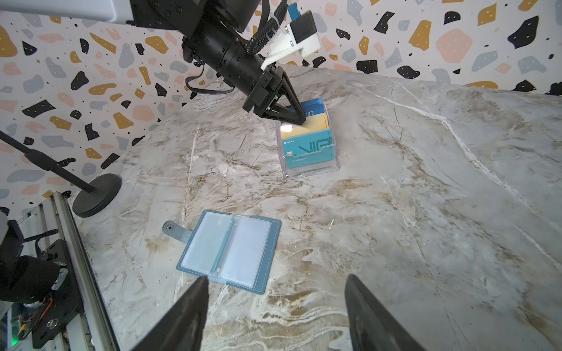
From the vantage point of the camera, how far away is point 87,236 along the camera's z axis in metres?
0.424

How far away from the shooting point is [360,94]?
1.539 ft

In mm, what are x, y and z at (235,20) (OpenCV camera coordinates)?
(-56, -197, 270)

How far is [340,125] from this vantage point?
1.394 feet

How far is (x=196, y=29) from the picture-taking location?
0.262 metres

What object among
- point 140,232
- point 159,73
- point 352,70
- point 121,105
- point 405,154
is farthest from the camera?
point 159,73

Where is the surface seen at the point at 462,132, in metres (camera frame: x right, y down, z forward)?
(0.321, -0.066, 0.339)

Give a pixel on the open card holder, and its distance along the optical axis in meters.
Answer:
(229, 251), 0.308 meters

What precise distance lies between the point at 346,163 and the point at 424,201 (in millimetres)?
129

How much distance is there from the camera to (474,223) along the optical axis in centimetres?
25.7

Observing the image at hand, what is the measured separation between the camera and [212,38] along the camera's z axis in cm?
27.2

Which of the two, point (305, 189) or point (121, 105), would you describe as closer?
point (305, 189)

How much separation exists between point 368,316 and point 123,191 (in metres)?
0.581

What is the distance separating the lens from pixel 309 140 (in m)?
0.356

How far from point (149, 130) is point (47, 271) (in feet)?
1.494

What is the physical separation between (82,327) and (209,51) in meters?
0.442

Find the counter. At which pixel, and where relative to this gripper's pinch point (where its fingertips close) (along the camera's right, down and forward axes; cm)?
(425, 213), offset (21.2, 0.2, 18.4)

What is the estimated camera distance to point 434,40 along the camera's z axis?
41.0 cm

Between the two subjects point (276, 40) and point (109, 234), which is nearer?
point (276, 40)
